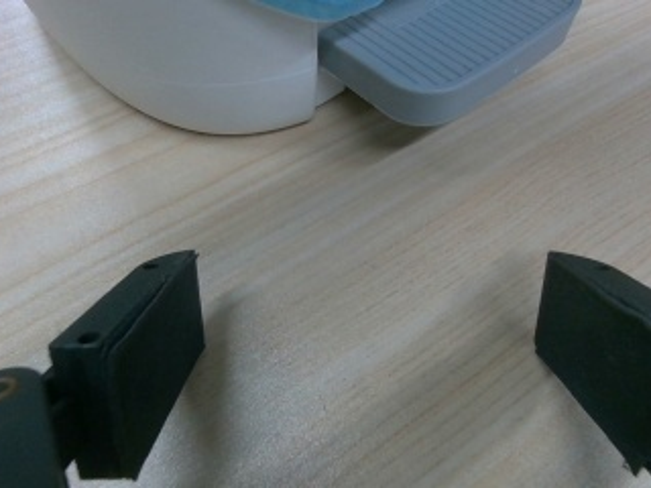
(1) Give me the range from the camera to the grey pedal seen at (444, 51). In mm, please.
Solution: 116mm
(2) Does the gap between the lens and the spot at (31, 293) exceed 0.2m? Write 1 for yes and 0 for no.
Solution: 0
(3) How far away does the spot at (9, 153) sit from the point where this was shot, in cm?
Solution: 14.0cm
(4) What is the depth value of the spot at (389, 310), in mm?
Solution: 116mm
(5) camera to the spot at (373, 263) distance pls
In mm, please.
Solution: 123mm
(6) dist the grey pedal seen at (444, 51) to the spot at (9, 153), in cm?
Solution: 13.6cm
